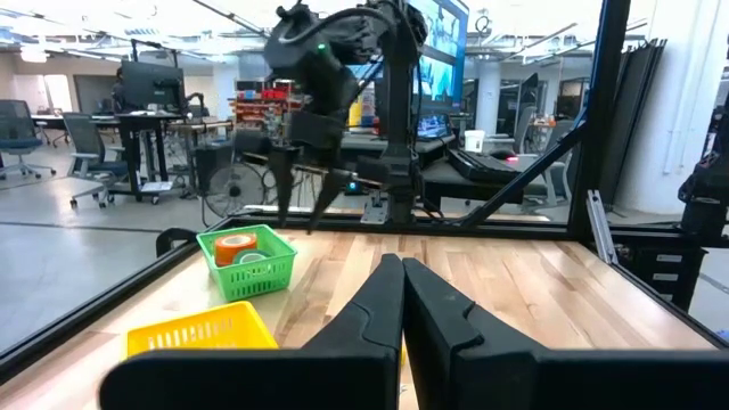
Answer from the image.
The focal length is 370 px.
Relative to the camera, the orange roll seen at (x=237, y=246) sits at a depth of 0.542 m.
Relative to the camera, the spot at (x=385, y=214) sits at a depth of 0.770 m.
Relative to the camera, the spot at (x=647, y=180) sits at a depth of 3.278 m.
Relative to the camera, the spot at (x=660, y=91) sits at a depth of 3.147 m.
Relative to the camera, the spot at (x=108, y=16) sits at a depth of 3.907 m.
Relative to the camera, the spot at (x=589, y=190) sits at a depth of 0.696 m.
